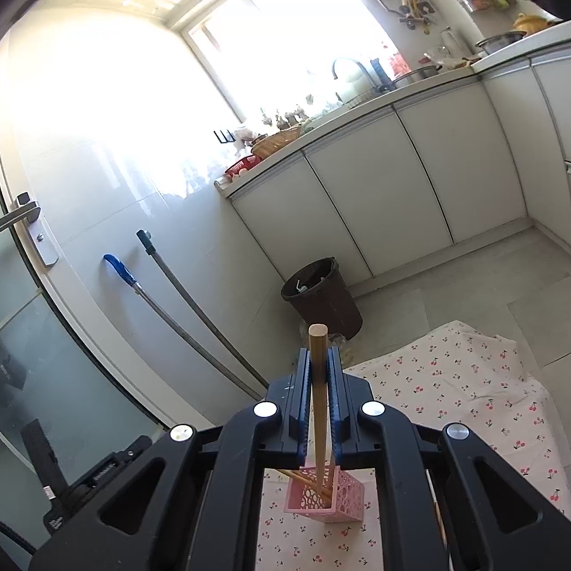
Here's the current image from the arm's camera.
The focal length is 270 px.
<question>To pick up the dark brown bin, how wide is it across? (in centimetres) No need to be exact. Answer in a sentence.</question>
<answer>Measured across, the dark brown bin comes to 21 cm.</answer>
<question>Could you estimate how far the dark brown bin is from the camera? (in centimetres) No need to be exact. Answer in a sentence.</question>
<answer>The distance between the lens and the dark brown bin is 101 cm.</answer>
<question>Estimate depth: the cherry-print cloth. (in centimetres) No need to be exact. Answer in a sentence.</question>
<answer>Measured from the camera, the cherry-print cloth is 42 cm away.</answer>
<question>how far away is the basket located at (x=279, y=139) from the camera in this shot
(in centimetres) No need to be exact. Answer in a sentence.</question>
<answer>From the viewpoint of this photo, the basket located at (x=279, y=139) is 105 cm away.</answer>
